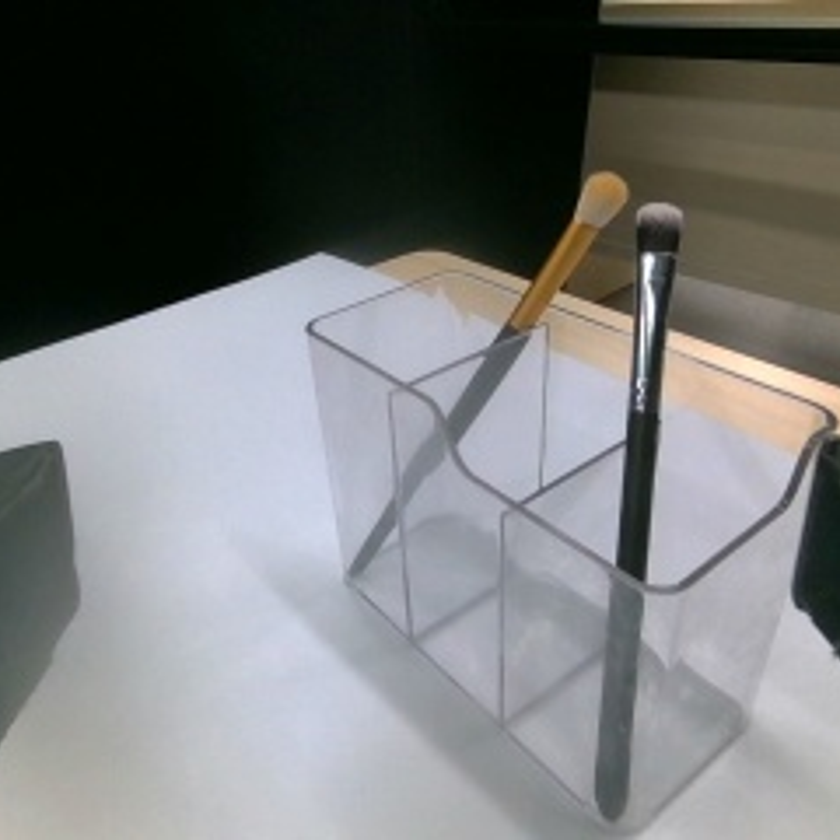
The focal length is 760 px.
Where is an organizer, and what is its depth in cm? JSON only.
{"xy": [607, 659], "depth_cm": 16.2}
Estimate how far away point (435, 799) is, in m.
0.202
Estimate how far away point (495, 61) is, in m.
1.138
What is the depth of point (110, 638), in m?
0.260
